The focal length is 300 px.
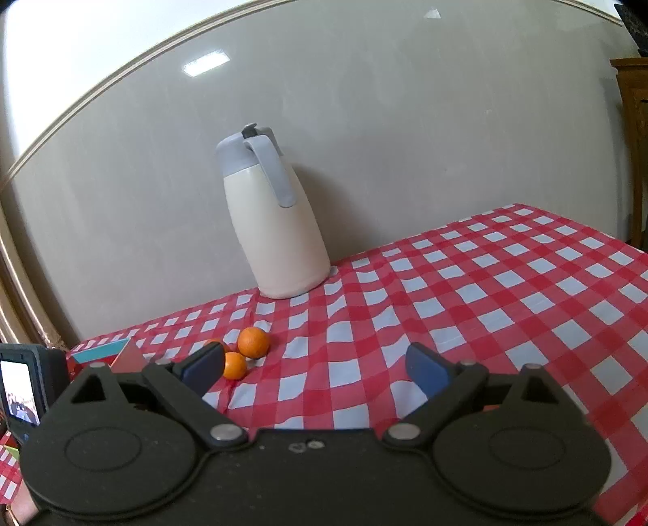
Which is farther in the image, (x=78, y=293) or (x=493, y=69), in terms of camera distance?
(x=78, y=293)

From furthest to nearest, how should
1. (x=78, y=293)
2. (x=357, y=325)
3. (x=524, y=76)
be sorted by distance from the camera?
(x=78, y=293) > (x=524, y=76) > (x=357, y=325)

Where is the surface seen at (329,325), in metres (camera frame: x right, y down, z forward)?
(0.016, 0.062, 0.361)

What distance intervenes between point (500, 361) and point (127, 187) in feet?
2.276

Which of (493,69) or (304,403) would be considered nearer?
(304,403)

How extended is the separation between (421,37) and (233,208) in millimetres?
500

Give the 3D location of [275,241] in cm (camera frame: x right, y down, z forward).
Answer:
(-6.0, -4.8, 44.0)

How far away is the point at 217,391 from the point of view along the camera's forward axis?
0.311 m

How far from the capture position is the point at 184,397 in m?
0.069

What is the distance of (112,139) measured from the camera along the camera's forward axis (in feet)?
1.616

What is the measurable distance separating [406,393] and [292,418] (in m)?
0.100

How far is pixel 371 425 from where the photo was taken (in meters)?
0.209

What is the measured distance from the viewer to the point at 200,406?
65mm

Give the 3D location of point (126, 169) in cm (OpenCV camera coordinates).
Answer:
(-40.1, -22.3, 51.9)

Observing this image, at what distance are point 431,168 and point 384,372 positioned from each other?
1.427 feet

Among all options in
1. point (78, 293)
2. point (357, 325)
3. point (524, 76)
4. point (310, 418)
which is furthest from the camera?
point (78, 293)

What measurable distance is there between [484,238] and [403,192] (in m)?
0.186

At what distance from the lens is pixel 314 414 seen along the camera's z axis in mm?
240

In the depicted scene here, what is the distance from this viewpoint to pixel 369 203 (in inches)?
22.00

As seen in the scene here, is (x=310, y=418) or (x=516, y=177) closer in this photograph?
(x=310, y=418)

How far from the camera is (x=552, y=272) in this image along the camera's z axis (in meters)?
0.285

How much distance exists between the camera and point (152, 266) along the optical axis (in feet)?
1.963

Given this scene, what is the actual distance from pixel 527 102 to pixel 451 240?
16.20 inches
